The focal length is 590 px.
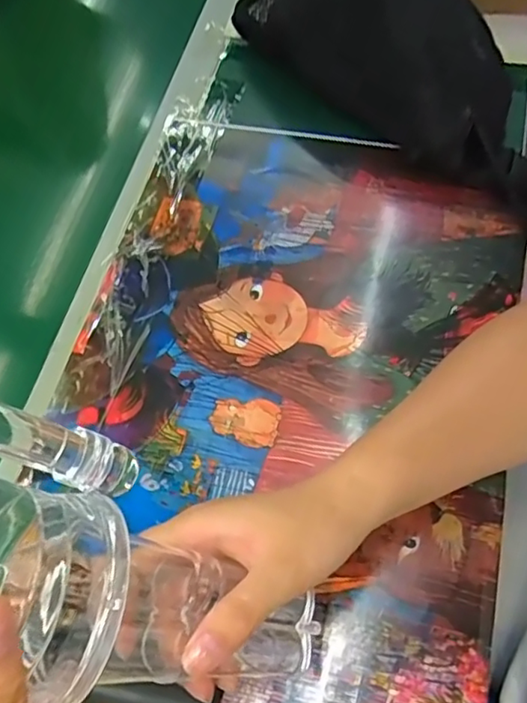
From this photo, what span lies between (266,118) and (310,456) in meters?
0.35

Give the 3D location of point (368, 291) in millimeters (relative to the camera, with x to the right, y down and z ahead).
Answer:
(82, -45, 462)

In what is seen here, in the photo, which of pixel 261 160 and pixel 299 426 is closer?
pixel 299 426

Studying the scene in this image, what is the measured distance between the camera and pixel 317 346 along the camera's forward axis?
441mm

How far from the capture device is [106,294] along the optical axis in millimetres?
485

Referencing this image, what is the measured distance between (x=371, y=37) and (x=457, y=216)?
0.17m

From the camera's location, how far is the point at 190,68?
0.62 m

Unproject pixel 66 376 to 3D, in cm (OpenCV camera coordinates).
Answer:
(-15.1, 2.0, 45.8)

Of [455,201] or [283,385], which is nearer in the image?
[283,385]

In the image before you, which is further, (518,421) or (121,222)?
(121,222)

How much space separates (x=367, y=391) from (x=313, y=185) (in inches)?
7.98

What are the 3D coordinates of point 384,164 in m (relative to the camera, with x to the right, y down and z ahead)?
(0.107, -0.163, 0.532)

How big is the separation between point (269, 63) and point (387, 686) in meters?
0.55

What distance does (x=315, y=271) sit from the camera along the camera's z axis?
0.47 m

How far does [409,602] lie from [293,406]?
0.15m

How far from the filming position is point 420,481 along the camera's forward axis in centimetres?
31.5

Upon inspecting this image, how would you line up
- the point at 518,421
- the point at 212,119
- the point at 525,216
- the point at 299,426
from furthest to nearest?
the point at 212,119
the point at 525,216
the point at 299,426
the point at 518,421

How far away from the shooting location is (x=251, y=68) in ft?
1.98

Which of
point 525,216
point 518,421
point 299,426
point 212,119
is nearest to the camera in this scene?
point 518,421

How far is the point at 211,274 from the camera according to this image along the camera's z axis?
1.595ft

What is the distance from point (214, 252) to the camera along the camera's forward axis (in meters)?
0.50

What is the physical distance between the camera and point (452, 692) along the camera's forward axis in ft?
1.05

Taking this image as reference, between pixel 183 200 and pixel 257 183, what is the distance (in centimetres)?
6.6
